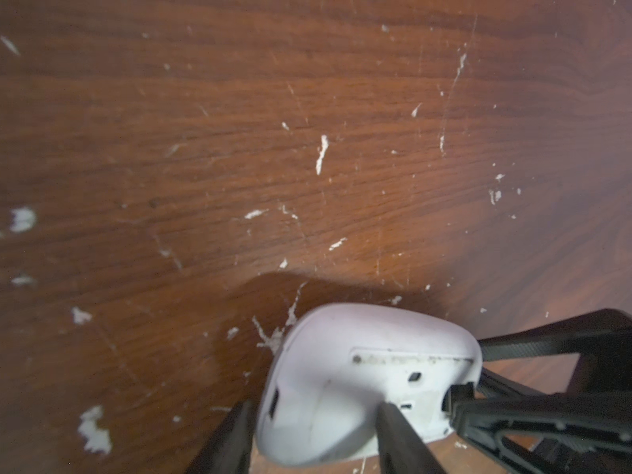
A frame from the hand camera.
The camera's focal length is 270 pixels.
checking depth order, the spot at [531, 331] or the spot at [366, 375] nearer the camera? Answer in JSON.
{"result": "spot at [366, 375]"}
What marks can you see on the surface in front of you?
It has wood grain with scattered pale chips and scratches.
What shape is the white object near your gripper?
It is a rounded oblong with smoothly curved edges.
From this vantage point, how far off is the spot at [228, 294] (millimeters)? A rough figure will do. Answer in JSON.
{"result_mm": 91}
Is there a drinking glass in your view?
No, there is no drinking glass in view.
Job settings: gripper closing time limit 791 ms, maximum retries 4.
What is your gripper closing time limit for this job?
791 ms
